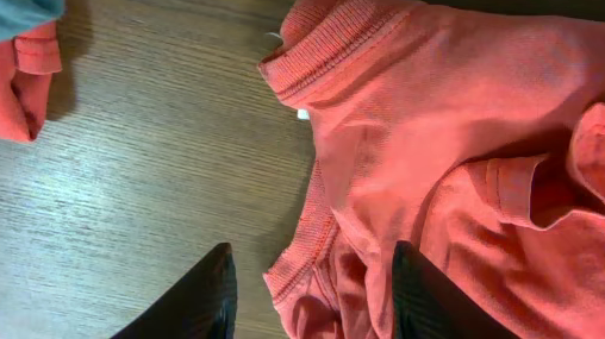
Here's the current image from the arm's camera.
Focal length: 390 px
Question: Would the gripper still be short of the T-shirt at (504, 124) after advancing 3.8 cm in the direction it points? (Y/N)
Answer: Y

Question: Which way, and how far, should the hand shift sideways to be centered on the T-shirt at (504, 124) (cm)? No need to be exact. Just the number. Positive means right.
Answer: +7

